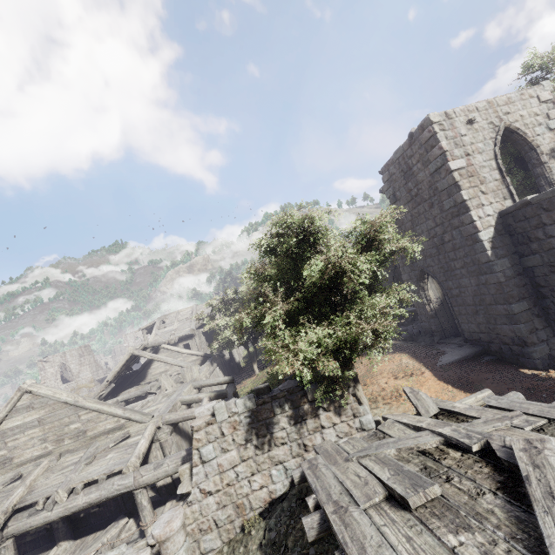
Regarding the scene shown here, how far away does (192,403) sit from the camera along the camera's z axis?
13.9 m

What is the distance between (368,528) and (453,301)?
39.5ft

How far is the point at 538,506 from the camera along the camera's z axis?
2.84 metres

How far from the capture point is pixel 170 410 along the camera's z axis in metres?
12.5

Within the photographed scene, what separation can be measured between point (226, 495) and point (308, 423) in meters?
2.88

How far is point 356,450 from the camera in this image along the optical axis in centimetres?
580

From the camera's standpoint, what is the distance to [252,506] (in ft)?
24.8

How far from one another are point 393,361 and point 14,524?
14.9 metres

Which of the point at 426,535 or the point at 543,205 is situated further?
the point at 543,205

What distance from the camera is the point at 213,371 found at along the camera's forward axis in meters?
21.7

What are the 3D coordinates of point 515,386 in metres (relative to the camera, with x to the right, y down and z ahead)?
(7.95, 3.65, 9.31)

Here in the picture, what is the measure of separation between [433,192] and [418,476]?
11364 mm

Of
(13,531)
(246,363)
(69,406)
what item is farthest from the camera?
(246,363)

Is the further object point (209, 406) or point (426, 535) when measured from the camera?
point (209, 406)

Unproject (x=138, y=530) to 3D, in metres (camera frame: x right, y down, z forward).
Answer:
(-5.00, 9.12, 10.07)

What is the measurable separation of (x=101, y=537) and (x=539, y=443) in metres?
13.7

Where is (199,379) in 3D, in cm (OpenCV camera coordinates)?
(-486, 639, 1746)

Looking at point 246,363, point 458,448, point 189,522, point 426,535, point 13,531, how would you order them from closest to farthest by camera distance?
point 426,535
point 458,448
point 189,522
point 13,531
point 246,363

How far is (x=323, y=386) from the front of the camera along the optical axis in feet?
25.1

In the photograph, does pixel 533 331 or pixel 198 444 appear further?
pixel 533 331

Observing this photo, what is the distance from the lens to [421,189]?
12668 mm

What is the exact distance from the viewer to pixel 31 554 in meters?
10.5

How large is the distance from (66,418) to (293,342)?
11.2 metres
